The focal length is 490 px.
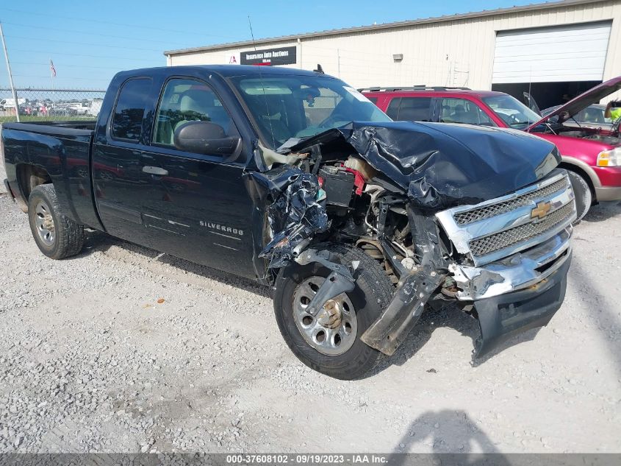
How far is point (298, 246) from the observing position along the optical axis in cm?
301

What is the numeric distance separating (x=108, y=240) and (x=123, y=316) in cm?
245

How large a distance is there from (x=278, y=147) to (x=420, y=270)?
1.39 meters

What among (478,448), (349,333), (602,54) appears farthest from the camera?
(602,54)

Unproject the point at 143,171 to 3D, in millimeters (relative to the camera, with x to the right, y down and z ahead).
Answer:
(-1420, -519, 4133)

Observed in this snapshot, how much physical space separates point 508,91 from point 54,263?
19301mm

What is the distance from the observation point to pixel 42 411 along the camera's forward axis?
294 centimetres

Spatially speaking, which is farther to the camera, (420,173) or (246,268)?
(246,268)

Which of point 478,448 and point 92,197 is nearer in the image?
point 478,448

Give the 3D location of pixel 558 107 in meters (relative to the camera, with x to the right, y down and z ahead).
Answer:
(3.45, -1.74, 6.75)

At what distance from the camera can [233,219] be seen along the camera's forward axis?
3570 millimetres

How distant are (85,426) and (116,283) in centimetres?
233

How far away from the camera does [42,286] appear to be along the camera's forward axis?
4867mm

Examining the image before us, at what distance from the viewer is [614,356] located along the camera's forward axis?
3389mm

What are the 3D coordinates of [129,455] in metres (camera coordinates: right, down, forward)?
(-0.96, 1.18, 2.58)

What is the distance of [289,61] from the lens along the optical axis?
75.3 ft

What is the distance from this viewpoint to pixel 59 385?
10.5 ft

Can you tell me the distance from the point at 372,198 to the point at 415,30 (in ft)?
60.9

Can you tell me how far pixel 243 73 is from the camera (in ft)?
12.9

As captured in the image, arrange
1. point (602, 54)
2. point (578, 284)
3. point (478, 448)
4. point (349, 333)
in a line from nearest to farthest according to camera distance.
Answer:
point (478, 448) → point (349, 333) → point (578, 284) → point (602, 54)

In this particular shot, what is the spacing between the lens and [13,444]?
2662mm

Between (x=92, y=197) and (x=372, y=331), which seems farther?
(x=92, y=197)

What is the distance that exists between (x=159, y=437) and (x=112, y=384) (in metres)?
0.71
